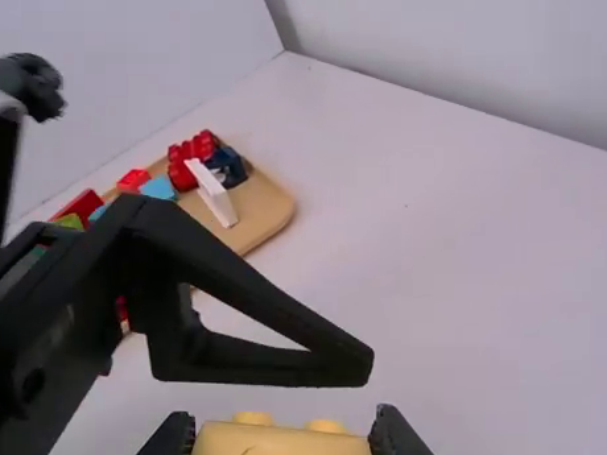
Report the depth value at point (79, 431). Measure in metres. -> Somewhere near 0.376 metres.
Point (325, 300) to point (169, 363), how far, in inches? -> ~9.0 inches
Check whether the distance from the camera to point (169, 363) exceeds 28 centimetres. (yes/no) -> no
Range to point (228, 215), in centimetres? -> Around 50.1 centimetres.
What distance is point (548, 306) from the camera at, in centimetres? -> 32.2 centimetres or so.
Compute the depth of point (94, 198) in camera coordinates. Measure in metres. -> 0.596 metres.
